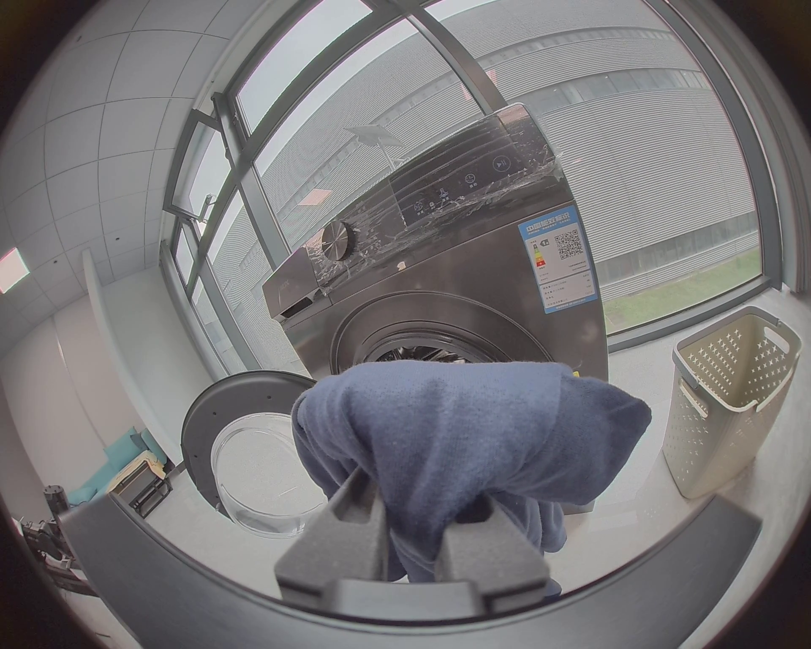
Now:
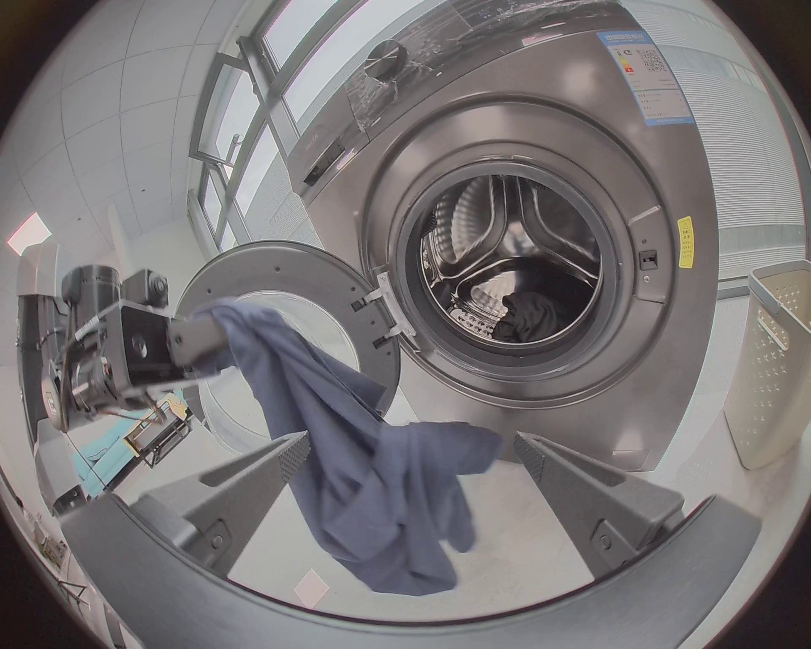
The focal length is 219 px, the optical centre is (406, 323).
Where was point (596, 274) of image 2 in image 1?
hidden
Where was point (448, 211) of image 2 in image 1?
hidden
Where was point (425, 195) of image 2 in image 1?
[377, 351]
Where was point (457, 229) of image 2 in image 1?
hidden
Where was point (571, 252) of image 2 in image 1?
hidden
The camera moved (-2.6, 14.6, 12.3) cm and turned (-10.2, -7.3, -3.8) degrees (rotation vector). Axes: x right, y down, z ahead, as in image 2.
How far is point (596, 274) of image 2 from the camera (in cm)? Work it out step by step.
Same point in image 1: hidden, so can't triangulate
Estimated depth ≈ 41.4 cm
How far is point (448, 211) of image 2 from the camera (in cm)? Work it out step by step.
Same point in image 1: hidden, so can't triangulate
Estimated depth ≈ 54.5 cm
